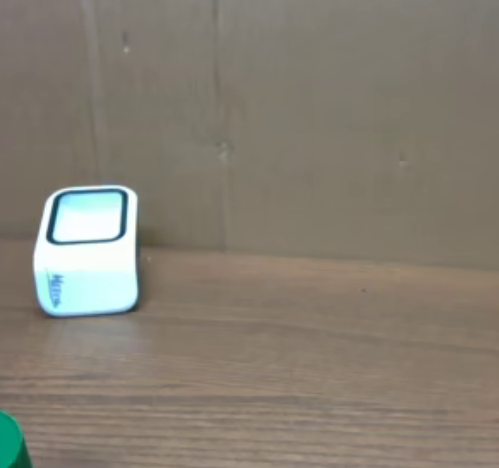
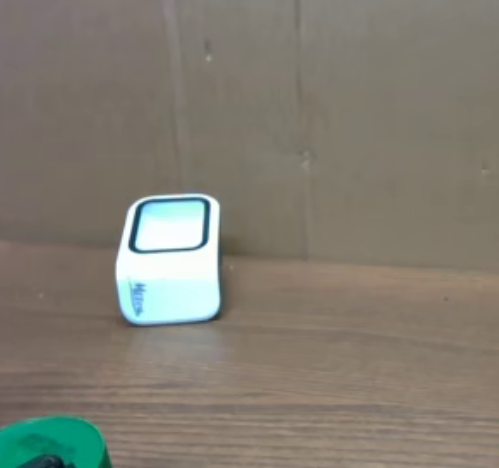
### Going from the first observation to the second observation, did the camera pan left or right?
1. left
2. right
1.

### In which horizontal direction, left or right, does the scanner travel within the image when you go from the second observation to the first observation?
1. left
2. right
1.

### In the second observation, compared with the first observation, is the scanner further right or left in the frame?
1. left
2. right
2.

